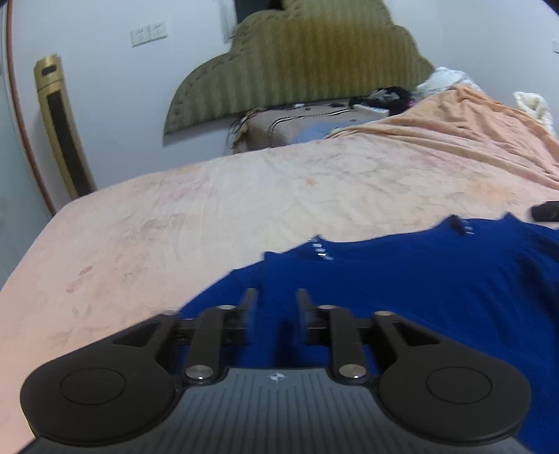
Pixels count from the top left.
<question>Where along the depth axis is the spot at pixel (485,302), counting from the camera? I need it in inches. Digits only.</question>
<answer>6.5</answer>
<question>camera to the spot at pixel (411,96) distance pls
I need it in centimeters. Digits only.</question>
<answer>92.9</answer>
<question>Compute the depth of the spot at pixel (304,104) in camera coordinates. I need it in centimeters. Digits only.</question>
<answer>131.5</answer>
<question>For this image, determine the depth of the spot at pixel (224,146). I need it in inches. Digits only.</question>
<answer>50.7</answer>
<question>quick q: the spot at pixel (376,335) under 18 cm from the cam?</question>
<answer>yes</answer>
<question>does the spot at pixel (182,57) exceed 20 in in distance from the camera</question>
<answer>yes</answer>
